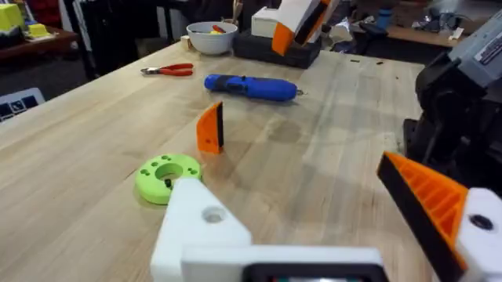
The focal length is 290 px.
Would you mind estimating how wide the blue screwdriver near x=272, y=89 is? Round it. Answer: roughly 4 cm
The length of the blue screwdriver near x=272, y=89 is what? Round it. Answer: roughly 23 cm
Estimate how far from the lens the blue screwdriver near x=272, y=89 is. Round it. Answer: roughly 60 cm
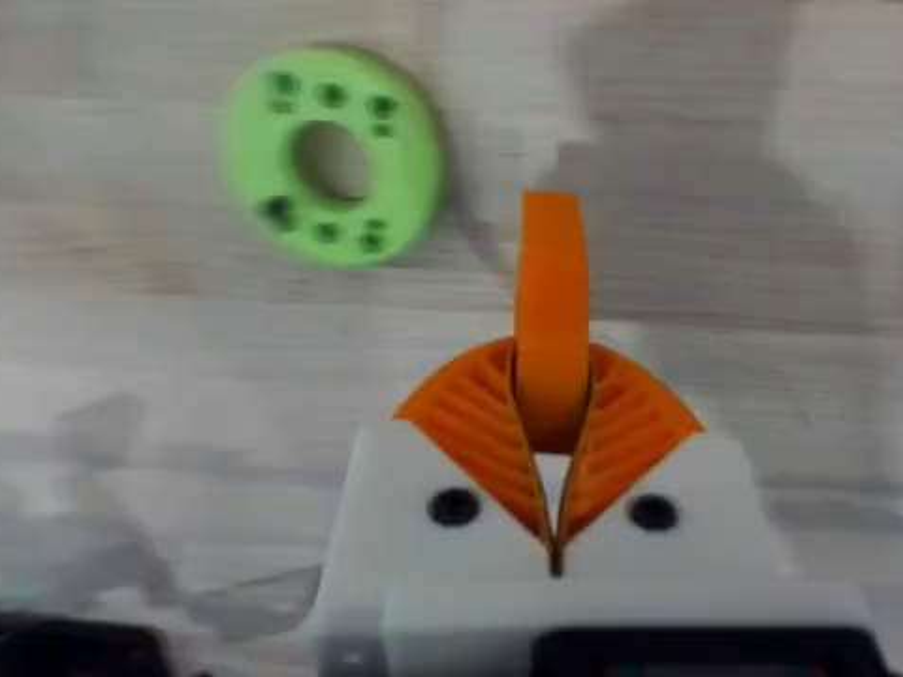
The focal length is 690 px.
Would you mind estimating how wide the green disc near x=313, y=85 is? Round it. Answer: roughly 9 cm
Estimate how far from the lens the green disc near x=313, y=85 is. Round it. Answer: roughly 27 cm
